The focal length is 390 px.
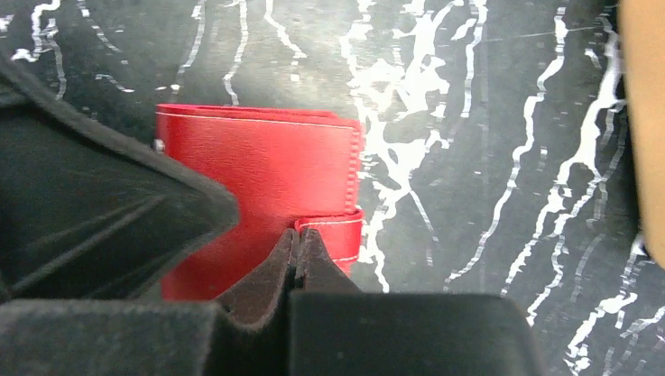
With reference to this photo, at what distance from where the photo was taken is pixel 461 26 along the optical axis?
0.17 m

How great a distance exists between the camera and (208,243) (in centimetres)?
15.1

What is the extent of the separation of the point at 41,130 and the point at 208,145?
5.9cm

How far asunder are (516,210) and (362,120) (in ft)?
0.31

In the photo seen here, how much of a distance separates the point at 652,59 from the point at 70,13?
0.24m

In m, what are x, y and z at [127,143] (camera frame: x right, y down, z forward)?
(-0.056, -0.012, 0.104)

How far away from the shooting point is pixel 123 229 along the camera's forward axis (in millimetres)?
111

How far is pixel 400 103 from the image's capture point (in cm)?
17.4

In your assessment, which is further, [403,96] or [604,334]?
[604,334]

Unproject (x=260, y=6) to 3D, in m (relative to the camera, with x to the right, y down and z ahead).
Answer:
(-0.028, -0.071, 0.153)

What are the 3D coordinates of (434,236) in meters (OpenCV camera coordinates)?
(0.050, 0.024, 0.193)

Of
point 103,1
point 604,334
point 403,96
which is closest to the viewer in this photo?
point 103,1

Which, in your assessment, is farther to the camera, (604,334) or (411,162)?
(604,334)

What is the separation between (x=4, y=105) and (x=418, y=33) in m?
0.15

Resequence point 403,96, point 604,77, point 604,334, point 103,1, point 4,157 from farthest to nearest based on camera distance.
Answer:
point 604,334 > point 604,77 > point 403,96 > point 103,1 > point 4,157

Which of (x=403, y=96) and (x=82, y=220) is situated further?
(x=403, y=96)

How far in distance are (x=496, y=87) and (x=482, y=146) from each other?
1.08 inches

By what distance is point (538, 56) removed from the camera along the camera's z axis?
0.18 m

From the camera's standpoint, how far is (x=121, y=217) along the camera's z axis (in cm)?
11.0

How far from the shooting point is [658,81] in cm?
17.5

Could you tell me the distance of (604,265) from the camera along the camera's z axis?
221 millimetres

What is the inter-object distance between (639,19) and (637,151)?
6.3 cm

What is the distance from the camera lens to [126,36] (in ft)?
0.48
